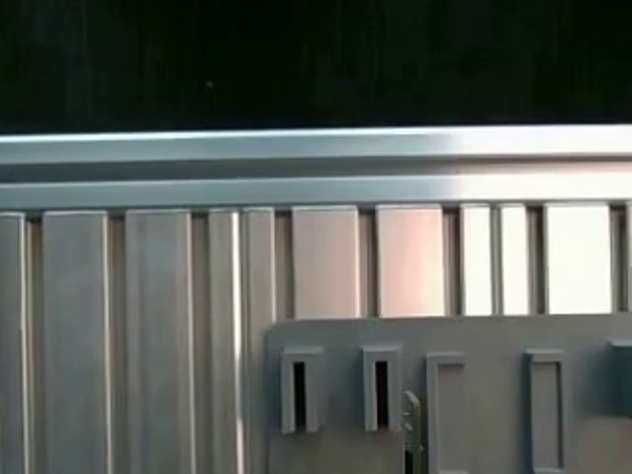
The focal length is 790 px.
**Question:** What's the distance to the spot at pixel (x=380, y=129) from the camera position?
**Answer:** about 380 mm

**Question:** What's the spatial distance between the spot at pixel (x=601, y=46) and the spot at pixel (x=380, y=129)?
**Answer:** about 925 mm

**Question:** For this image, determine the depth of the spot at pixel (x=415, y=283).
**Answer:** about 367 mm

**Question:** At what distance from the camera does the spot at pixel (x=8, y=79) appear?
**Answer:** about 1238 mm

**Question:** Which one is deeper in the image, the spot at pixel (x=544, y=295) or the spot at pixel (x=601, y=46)?
**Answer:** the spot at pixel (x=601, y=46)

